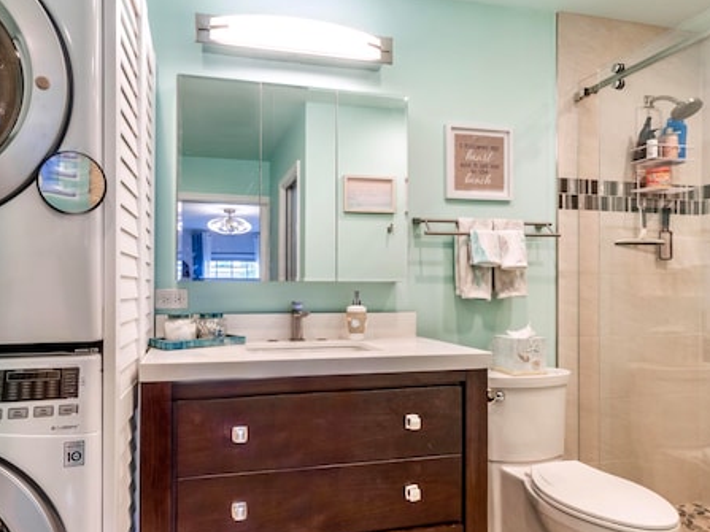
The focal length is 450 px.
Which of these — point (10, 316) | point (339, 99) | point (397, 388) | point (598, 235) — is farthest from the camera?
point (598, 235)

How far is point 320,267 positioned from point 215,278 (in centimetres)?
44

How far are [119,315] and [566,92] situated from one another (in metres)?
2.27

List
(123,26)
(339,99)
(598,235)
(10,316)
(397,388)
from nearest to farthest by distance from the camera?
(10,316) < (123,26) < (397,388) < (339,99) < (598,235)

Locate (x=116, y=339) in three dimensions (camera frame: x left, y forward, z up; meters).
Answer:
(0.54, 0.96, -0.17)

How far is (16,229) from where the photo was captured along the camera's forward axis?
0.86 m

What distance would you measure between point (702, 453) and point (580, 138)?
5.10ft

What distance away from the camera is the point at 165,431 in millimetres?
1119

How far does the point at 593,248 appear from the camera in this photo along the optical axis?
7.64 feet

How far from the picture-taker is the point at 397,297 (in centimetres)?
205

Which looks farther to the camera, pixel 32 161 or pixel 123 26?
pixel 123 26

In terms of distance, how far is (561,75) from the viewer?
7.76 ft

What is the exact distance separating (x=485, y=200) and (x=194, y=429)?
1.64m

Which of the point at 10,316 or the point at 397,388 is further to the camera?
the point at 397,388

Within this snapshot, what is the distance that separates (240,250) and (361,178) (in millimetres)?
602

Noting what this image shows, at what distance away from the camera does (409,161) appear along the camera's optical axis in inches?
82.4

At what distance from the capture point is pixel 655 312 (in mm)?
2294

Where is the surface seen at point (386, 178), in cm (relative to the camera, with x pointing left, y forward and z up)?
(-13, 201, 37)

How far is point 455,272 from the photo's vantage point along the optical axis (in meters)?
2.13

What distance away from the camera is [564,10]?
7.77ft

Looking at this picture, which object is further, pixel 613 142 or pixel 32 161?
pixel 613 142

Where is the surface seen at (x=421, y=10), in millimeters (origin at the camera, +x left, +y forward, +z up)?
(-283, 2153, 1140)

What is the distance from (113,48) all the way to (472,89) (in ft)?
5.47
